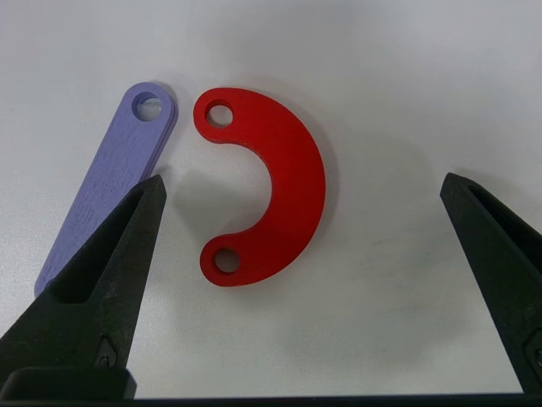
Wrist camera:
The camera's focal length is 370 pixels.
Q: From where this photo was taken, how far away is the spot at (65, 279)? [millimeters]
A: 80 mm
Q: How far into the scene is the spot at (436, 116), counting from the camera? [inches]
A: 5.3 in
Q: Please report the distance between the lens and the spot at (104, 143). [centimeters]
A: 12.7 cm
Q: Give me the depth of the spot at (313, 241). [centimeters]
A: 13.5 cm
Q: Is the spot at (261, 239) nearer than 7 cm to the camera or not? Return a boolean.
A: False
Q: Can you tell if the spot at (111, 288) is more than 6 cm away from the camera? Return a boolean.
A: True
